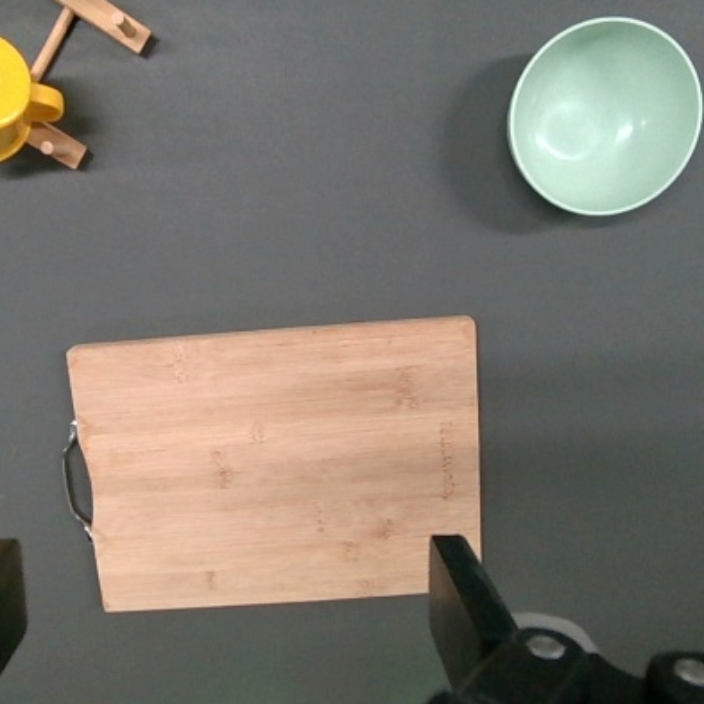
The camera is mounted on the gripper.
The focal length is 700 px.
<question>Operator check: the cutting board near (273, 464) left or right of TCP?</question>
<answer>right</answer>
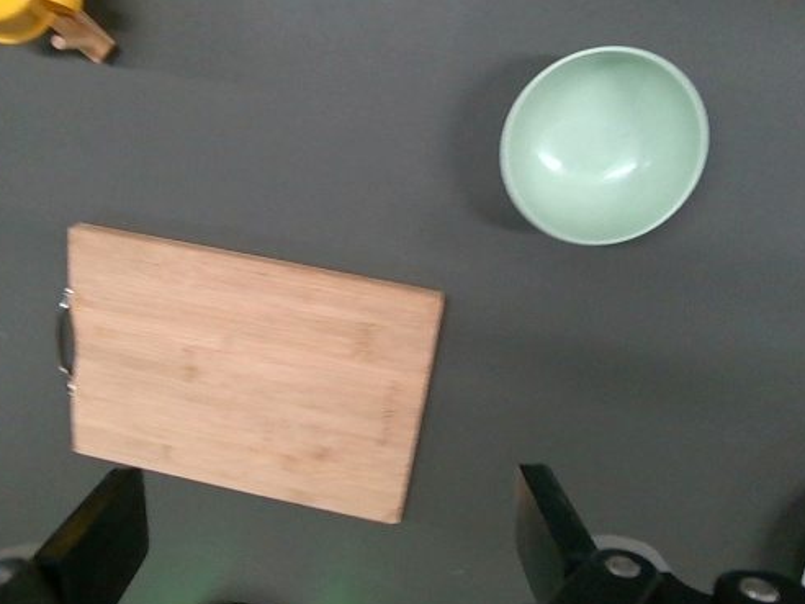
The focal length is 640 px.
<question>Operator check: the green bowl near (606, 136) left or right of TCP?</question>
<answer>right</answer>
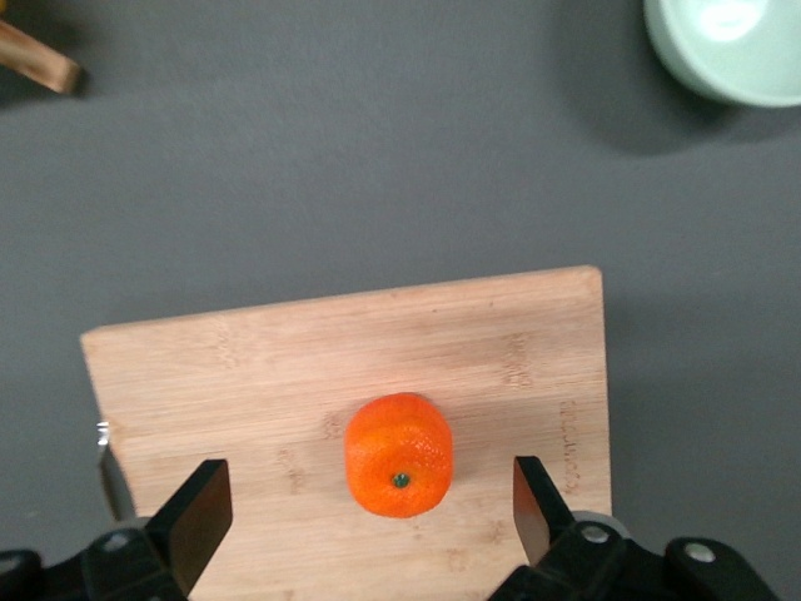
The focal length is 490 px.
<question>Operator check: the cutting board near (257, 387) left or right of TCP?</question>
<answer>left</answer>
